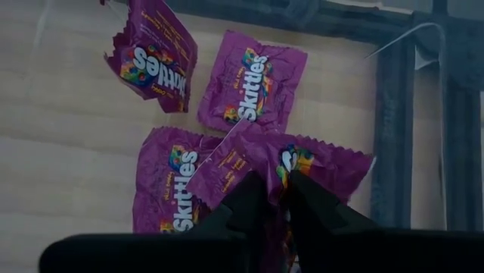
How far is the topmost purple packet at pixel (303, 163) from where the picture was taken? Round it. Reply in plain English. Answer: Approximately 0.11 m.
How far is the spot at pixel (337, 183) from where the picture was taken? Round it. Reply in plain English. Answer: It's about 0.11 m away.
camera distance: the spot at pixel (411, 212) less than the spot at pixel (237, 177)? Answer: no
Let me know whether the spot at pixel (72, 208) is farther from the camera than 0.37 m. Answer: no
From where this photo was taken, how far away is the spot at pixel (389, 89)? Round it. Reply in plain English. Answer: Approximately 0.21 m.
